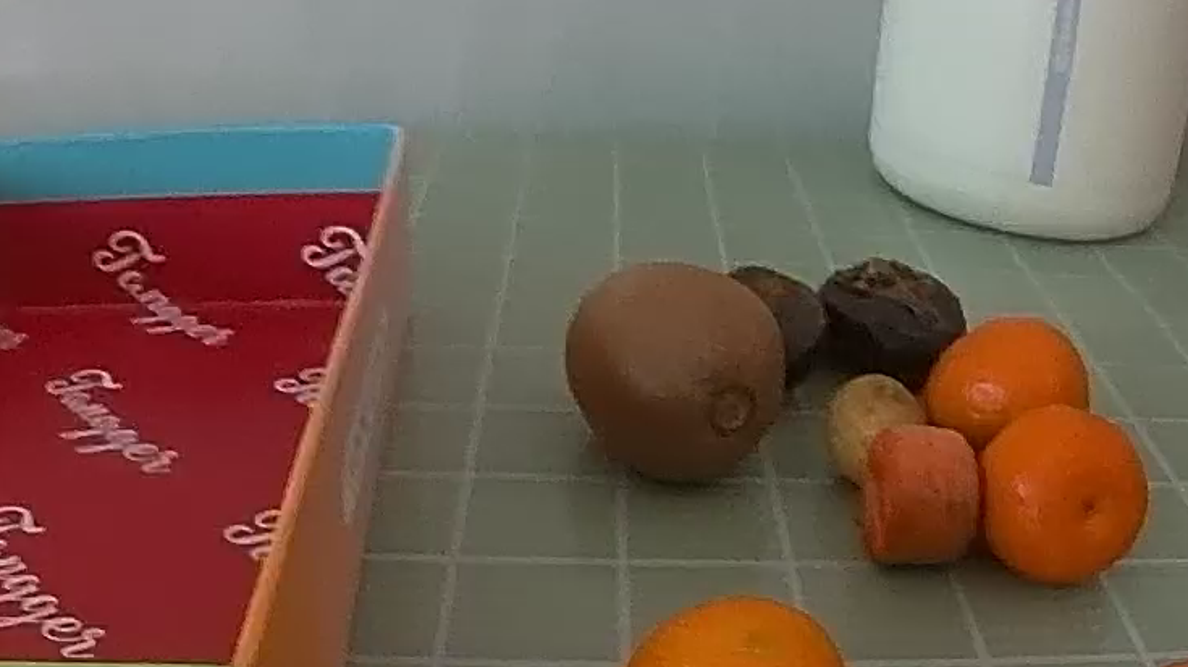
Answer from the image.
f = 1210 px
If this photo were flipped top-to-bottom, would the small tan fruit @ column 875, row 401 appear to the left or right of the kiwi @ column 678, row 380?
right
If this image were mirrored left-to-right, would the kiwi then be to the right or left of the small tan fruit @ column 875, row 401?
right
